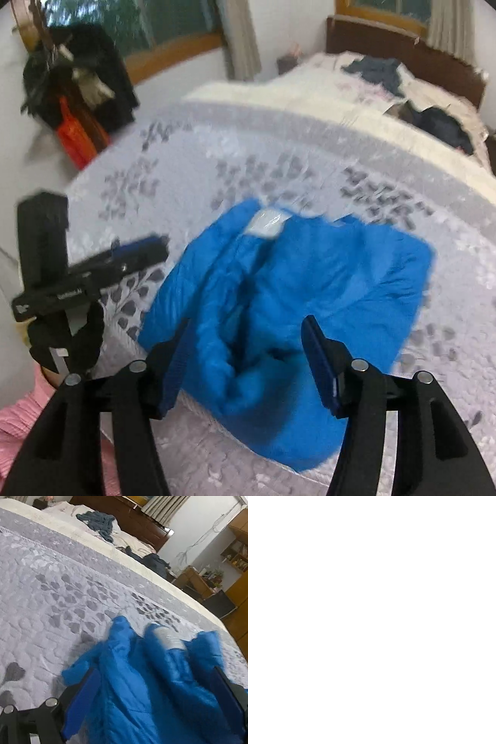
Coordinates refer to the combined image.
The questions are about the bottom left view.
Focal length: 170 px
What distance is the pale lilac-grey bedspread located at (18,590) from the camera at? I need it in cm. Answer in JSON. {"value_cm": 22.8}
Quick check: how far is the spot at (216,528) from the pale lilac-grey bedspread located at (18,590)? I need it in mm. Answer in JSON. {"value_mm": 3446}
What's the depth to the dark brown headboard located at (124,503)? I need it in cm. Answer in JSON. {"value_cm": 221.9}
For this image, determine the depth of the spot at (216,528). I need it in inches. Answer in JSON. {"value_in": 98.1}
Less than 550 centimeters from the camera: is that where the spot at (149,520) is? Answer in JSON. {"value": true}
